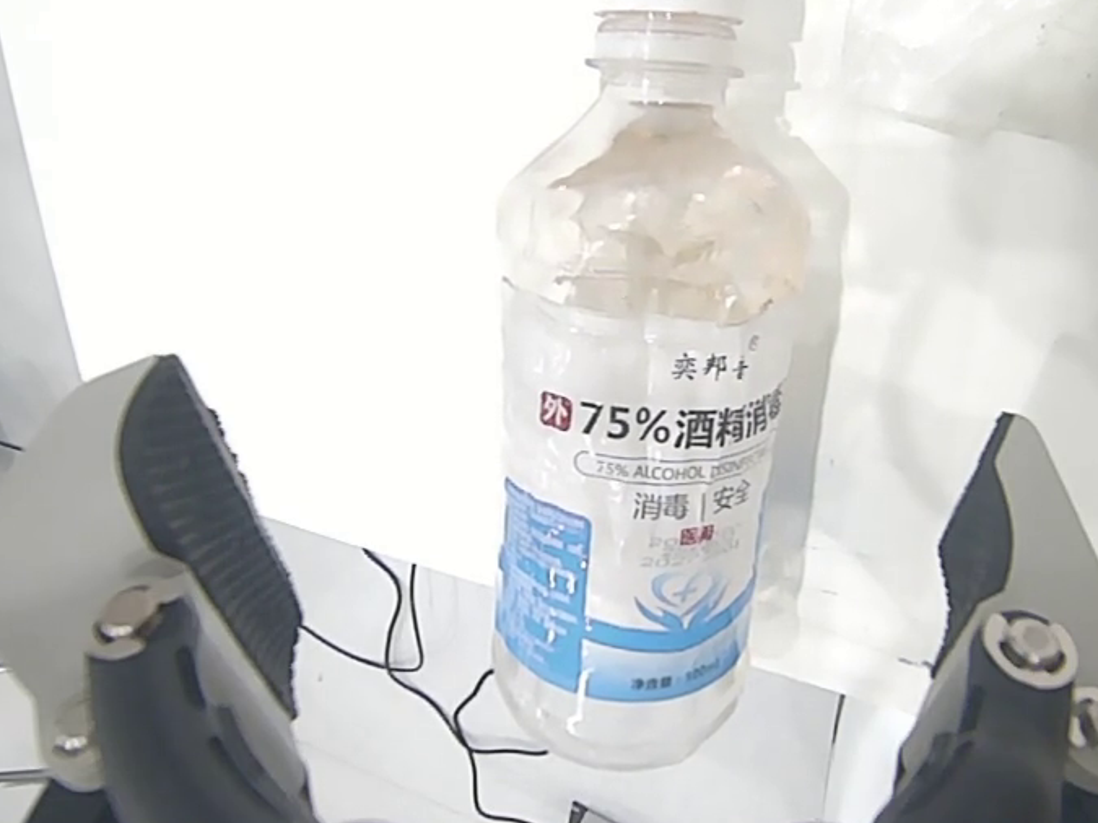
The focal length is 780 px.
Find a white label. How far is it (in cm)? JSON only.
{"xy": [635, 431], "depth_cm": 15.3}
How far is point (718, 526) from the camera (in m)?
0.163
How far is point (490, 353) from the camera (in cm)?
23.8
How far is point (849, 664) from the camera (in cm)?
21.9
